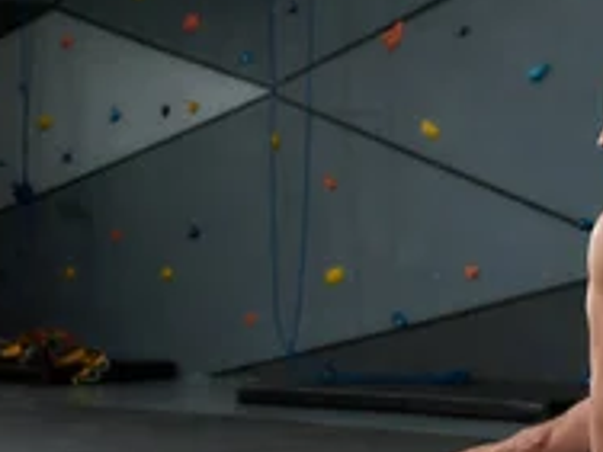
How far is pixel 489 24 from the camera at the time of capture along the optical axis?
7.78 metres

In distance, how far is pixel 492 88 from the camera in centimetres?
776

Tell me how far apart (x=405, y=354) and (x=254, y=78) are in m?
1.74

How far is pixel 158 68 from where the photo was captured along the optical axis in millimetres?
9444

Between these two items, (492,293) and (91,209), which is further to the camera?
(91,209)

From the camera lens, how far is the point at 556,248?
7456mm

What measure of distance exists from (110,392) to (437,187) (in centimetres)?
188

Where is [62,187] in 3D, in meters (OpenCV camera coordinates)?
(-1.37, -0.22, 10.07)

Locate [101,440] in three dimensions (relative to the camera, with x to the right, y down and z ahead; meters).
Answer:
(-0.69, 0.75, 6.04)

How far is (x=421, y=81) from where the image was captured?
810 cm

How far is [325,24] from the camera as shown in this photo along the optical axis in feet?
28.1

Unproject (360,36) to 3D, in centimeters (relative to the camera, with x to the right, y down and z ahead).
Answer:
(29, -91, 838)

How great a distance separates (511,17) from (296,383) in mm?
1913

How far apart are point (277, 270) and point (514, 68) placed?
5.89 feet

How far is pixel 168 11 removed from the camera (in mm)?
9392

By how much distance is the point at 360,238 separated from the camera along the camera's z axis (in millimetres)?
8341

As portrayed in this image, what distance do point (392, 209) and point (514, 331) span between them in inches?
37.3

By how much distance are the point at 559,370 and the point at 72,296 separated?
3.55 metres

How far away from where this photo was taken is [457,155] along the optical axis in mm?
7913
